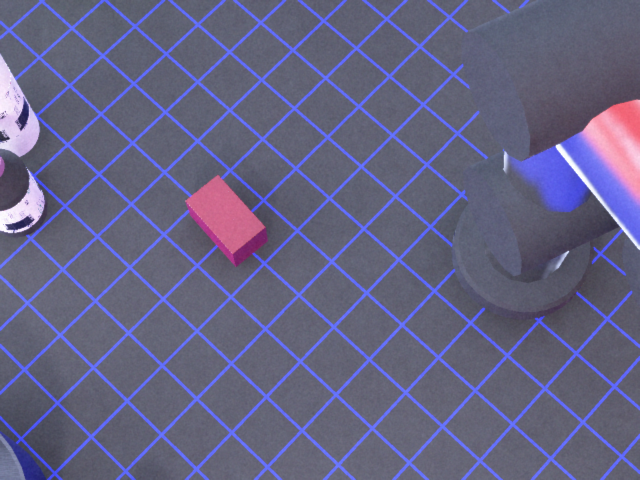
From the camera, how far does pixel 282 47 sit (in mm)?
1225

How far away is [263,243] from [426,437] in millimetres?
238

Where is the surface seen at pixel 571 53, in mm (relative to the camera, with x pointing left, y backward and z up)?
(-167, -803, 124)

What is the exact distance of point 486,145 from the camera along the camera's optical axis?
3.906 feet

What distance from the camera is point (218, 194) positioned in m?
1.13

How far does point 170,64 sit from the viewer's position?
122.0 centimetres

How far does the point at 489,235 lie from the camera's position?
40.00 inches

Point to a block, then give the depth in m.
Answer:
(227, 220), 1.124 m

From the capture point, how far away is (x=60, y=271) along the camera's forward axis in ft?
3.79

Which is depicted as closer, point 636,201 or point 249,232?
point 636,201

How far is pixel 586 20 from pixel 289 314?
445mm

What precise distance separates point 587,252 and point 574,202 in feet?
0.61

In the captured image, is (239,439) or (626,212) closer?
(626,212)

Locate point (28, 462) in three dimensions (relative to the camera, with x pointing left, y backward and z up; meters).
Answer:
(0.250, -1.039, -0.191)

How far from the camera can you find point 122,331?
3.725 feet

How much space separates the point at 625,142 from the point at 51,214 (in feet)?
1.90

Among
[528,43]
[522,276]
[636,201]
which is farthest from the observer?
[522,276]

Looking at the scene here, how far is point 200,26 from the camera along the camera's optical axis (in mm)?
1233
